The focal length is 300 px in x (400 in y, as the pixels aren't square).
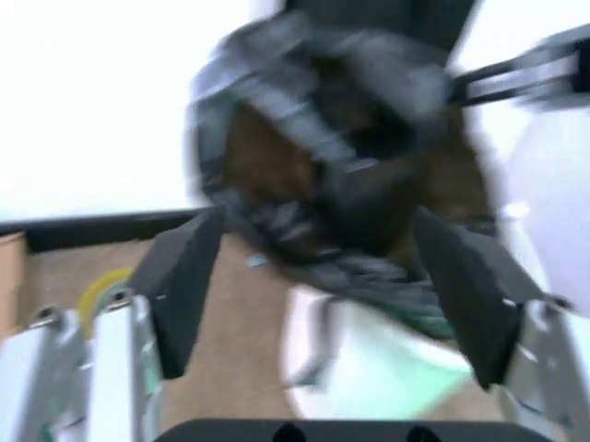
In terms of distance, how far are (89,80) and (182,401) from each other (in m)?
0.351

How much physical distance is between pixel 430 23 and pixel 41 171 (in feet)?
1.979

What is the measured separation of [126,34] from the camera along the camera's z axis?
0.373 meters

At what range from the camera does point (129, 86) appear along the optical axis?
407 mm

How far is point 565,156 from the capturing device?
640mm

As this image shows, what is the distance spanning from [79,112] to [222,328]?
31.7 centimetres

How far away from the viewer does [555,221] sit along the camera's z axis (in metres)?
0.660

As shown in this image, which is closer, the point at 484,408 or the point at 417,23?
the point at 417,23

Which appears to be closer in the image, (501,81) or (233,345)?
(501,81)

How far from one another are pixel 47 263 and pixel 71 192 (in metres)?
0.108

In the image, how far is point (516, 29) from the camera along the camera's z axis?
563mm

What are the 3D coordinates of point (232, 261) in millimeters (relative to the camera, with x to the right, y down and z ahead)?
(-117, 55, 582)

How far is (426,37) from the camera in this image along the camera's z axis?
46.6cm

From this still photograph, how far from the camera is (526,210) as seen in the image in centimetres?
71.4

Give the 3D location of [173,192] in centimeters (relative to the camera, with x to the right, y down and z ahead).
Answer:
(-21.0, -4.0, 52.5)

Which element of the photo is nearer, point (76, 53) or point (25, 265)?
point (76, 53)

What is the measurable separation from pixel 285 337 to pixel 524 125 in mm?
686

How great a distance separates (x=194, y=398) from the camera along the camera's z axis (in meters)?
0.433

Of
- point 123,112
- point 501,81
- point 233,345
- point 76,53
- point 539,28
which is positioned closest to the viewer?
point 501,81

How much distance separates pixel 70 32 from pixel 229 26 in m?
0.189

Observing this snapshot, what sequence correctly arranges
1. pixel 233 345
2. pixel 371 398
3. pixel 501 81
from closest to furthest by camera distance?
pixel 501 81 → pixel 371 398 → pixel 233 345

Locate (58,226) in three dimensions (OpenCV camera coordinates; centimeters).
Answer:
(-38.4, 0.5, 48.5)

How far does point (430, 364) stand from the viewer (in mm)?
257
